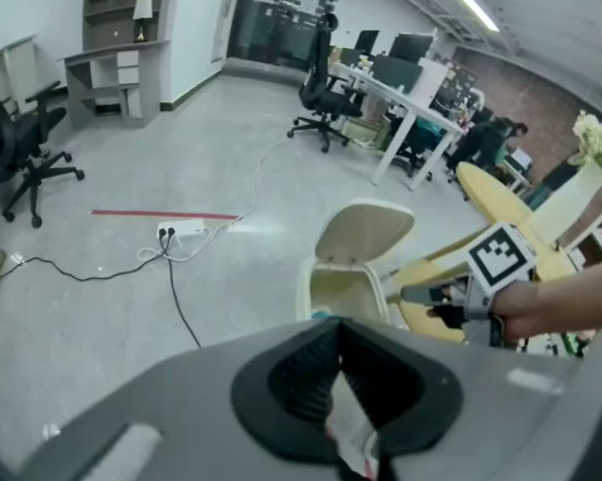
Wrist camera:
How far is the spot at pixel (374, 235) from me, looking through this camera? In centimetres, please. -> roughly 38.2 centimetres
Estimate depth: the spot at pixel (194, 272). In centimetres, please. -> roughly 79.7 centimetres
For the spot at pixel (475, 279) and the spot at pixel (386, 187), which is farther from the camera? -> the spot at pixel (386, 187)
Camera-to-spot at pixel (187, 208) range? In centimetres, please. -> roughly 97.1 centimetres
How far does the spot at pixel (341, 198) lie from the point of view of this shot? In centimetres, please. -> roughly 131.2 centimetres
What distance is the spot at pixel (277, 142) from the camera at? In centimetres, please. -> roughly 159.0 centimetres
